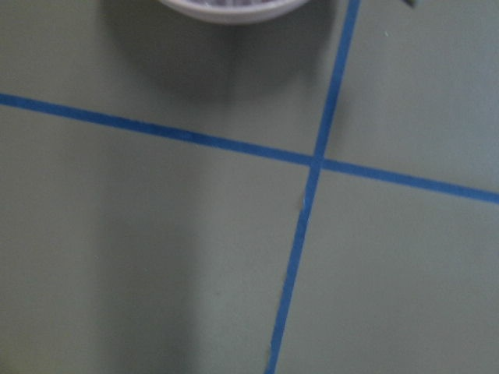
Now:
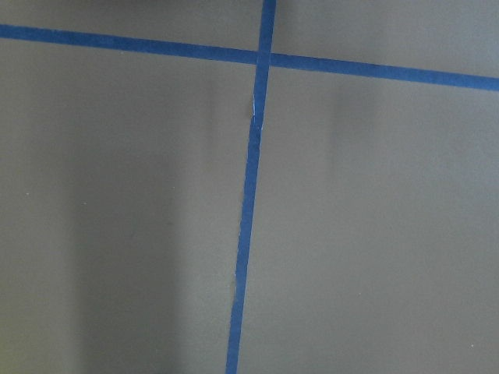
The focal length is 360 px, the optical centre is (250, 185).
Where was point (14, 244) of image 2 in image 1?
[31, 252]
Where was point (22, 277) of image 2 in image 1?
[37, 285]
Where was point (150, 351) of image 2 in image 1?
[158, 360]
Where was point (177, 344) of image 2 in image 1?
[184, 354]
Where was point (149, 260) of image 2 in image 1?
[160, 272]
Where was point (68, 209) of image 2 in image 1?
[85, 221]
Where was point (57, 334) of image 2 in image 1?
[68, 341]
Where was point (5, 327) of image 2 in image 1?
[18, 333]
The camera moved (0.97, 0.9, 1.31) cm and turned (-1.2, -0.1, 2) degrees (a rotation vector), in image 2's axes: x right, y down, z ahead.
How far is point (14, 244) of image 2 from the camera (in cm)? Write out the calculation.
In image 1: (31, 252)
Lens distortion: small
Corrected for the turn = (31, 252) rotated by (1.2, 0.1, -2) degrees = (35, 252)
Disparity in x = 35 - 14 = 21 px
Pixels from centre = 35 - 250 = -215 px
Depth = (focal length * move right - pixels from centre * move ahead) / disparity = (360 * 0.97 - (-215) * 1.31) / 21 = (349.2 - (-281.65)) / 21 = 630.85 / 21 = 30.0 cm
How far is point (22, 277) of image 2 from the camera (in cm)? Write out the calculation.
In image 1: (37, 285)
Lens distortion: small
Corrected for the turn = (37, 285) rotated by (1.2, 0.1, -2) degrees = (43, 284)
Disparity in x = 43 - 22 = 21 px
Pixels from centre = 43 - 250 = -207 px
Depth = (focal length * move right - pixels from centre * move ahead) / disparity = (360 * 0.97 - (-207) * 1.31) / 21 = (349.2 - (-271.17)) / 21 = 620.37 / 21 = 29.5 cm
